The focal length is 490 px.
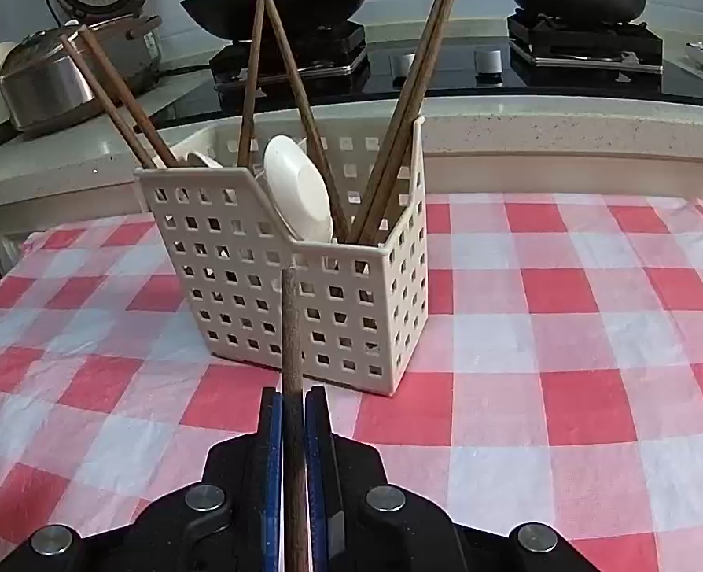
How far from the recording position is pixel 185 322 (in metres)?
0.375

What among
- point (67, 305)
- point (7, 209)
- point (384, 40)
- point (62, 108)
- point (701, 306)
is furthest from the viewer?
point (384, 40)

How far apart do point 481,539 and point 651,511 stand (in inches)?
7.64

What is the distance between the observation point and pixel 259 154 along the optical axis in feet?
1.012

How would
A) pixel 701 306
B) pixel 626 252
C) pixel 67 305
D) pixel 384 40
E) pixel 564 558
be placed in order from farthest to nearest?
pixel 384 40 → pixel 67 305 → pixel 626 252 → pixel 701 306 → pixel 564 558

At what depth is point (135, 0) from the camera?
84.4 cm

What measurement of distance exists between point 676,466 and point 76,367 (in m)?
0.426

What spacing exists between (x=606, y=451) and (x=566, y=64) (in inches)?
21.17

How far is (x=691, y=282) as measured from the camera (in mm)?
336

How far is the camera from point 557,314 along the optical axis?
331 mm

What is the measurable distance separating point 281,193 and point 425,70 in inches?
4.28

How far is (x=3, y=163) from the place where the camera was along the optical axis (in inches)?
25.52

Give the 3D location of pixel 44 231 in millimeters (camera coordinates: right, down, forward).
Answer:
(-430, -78, 583)

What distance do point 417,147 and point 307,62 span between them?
472mm

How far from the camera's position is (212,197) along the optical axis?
0.245 meters

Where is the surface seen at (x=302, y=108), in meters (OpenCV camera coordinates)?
(-0.028, -0.106, 0.278)

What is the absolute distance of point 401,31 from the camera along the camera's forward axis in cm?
89.5

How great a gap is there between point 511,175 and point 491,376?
25.8 centimetres

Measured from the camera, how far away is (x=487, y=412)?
271 millimetres

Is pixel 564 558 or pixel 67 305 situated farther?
pixel 67 305

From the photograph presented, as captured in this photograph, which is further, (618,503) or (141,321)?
(141,321)

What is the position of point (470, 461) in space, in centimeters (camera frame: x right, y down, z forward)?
(6.6, 9.4, 24.6)
